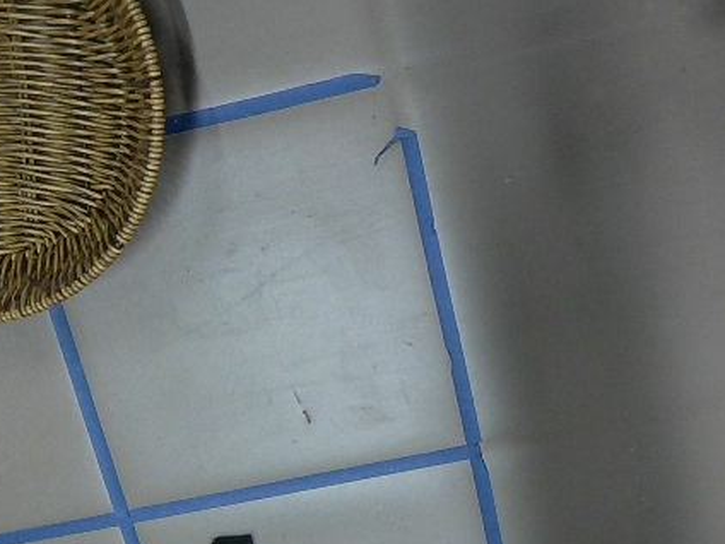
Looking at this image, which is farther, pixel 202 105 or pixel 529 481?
pixel 529 481

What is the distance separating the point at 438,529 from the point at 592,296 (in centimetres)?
18.2

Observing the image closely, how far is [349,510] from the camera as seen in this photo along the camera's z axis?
51.9cm

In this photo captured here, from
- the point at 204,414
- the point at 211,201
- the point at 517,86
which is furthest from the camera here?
the point at 204,414

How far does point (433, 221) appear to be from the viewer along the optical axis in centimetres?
47.1

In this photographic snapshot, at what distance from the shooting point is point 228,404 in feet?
1.677

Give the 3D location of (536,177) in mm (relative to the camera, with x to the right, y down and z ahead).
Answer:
(101, -55, 459)

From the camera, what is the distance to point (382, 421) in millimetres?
503

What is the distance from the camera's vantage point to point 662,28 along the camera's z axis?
433 mm

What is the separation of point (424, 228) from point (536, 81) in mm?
105

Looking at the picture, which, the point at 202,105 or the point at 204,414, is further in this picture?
the point at 204,414

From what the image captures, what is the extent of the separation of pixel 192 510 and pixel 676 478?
0.314 m

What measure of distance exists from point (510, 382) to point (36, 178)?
12.10 inches

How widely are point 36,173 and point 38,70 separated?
0.058 meters

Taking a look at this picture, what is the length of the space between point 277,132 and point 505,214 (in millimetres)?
140

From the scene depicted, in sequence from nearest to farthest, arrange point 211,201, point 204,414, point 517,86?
point 517,86, point 211,201, point 204,414

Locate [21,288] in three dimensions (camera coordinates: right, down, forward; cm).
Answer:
(-19.8, 1.0, 48.2)

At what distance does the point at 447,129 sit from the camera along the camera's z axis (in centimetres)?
45.8

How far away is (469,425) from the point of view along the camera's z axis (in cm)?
49.7

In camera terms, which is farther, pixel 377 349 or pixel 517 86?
pixel 377 349

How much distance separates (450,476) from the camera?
1.660ft

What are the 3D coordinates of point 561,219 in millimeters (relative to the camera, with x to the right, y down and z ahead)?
(117, -31, 463)

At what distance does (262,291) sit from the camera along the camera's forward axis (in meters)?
0.492
